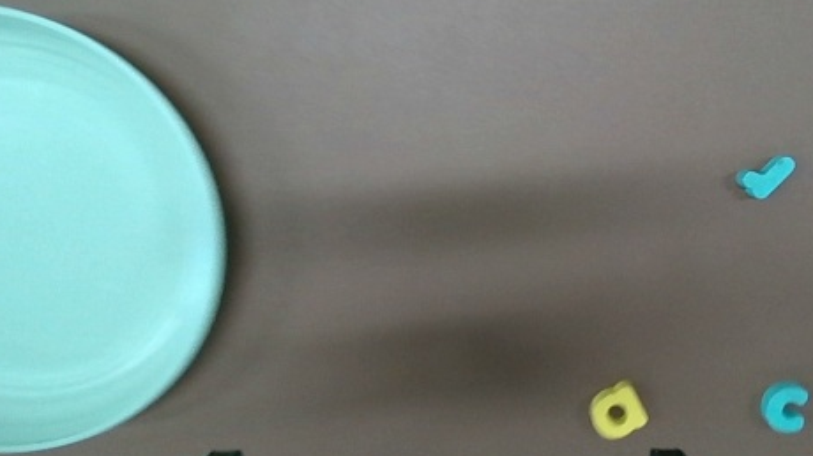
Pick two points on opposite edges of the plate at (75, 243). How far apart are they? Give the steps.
Actual span: about 18.4 cm
Opposite edges: (73, 30), (73, 440)
Span in the image = 440 - 30 = 410 px
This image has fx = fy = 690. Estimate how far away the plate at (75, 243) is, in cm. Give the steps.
Depth = focal length * actual span / span in the image = 690 * 18.4 / 410 = 31.0 cm
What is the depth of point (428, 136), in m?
0.326
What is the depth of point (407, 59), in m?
0.320
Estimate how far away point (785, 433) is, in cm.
36.2
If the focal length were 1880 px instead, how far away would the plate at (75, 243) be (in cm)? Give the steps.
Depth = focal length * actual span / span in the image = 1880 * 18.4 / 410 = 84.4 cm
